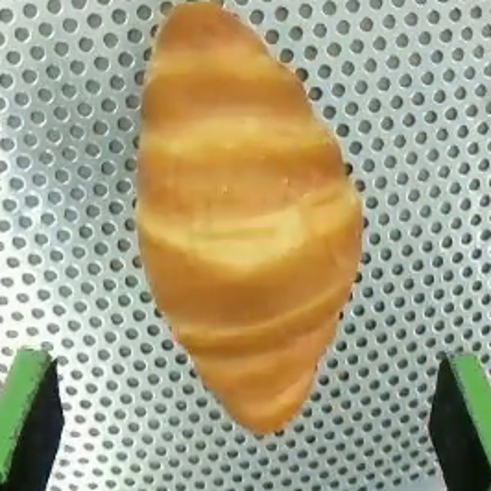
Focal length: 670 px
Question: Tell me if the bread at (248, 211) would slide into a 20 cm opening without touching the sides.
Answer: Yes

